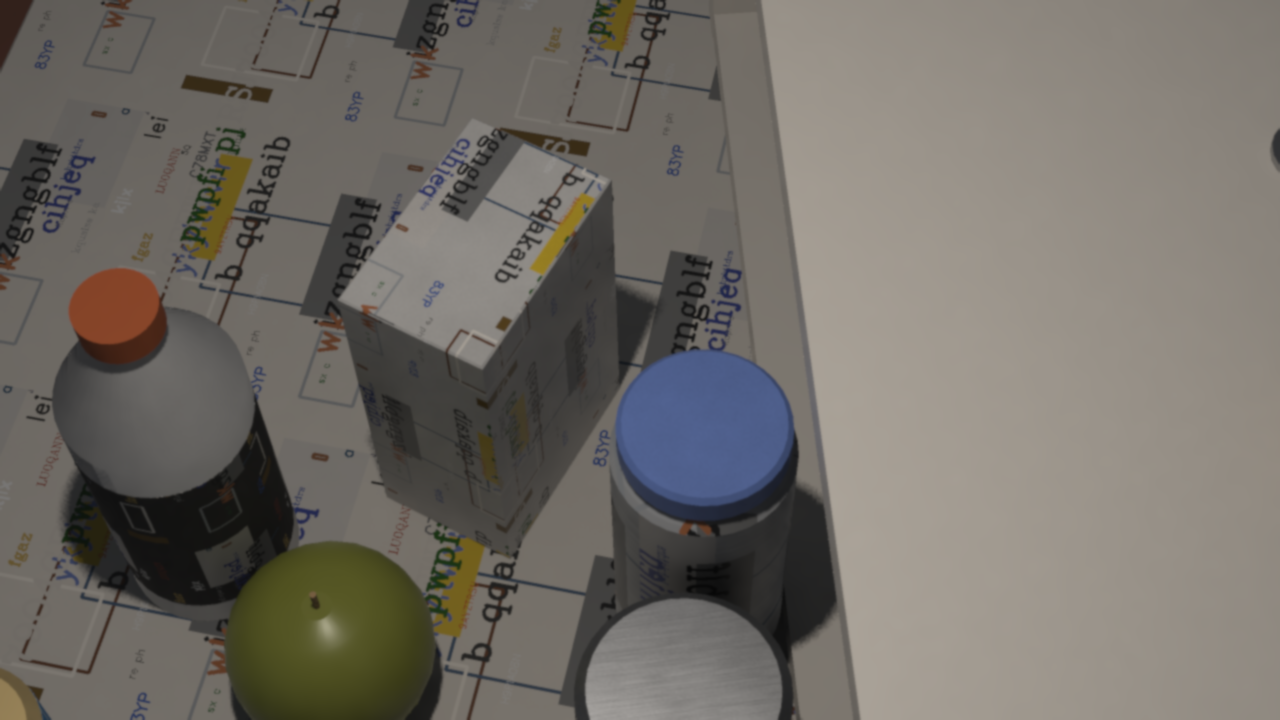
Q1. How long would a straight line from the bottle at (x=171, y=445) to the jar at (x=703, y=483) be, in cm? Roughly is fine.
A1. about 19 centimeters

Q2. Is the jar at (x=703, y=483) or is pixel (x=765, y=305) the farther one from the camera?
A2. pixel (x=765, y=305)

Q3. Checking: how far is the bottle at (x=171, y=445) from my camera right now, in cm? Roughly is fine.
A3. about 72 centimeters

